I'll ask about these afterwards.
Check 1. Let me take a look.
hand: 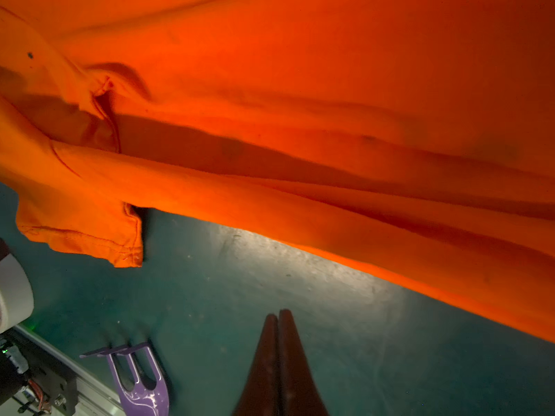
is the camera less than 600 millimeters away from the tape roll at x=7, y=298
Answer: yes
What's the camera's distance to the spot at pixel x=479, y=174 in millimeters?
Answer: About 107 millimeters from the camera.
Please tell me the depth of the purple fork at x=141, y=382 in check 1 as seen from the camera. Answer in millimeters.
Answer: I'd estimate 234 millimeters.
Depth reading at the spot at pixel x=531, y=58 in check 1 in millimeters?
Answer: I'd say 91 millimeters.
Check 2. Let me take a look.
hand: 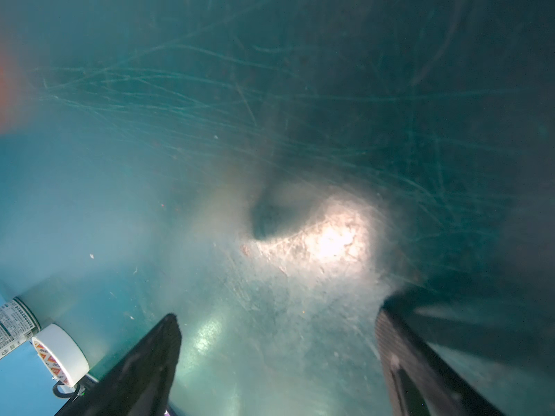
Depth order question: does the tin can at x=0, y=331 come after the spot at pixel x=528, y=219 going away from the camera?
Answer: yes
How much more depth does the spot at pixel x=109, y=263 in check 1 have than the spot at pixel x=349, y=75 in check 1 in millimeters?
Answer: I'd say 102 millimeters.
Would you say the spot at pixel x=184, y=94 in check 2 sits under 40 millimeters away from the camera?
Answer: no
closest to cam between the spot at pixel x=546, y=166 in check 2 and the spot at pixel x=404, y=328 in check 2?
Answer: The closer one is the spot at pixel x=546, y=166 in check 2.
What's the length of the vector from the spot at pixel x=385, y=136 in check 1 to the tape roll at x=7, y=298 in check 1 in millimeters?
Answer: 389 millimeters or so.
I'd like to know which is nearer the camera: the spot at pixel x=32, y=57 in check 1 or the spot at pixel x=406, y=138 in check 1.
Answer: Looks like the spot at pixel x=406, y=138 in check 1.
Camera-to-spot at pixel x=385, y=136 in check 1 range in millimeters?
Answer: The depth is 111 millimeters.
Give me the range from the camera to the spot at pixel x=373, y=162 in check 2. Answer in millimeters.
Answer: Close to 74 millimeters.
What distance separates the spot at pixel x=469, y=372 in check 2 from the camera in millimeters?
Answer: 90 millimeters, roughly.
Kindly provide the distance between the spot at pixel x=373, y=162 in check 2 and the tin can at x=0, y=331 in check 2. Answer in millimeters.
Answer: Around 608 millimeters, point to point.
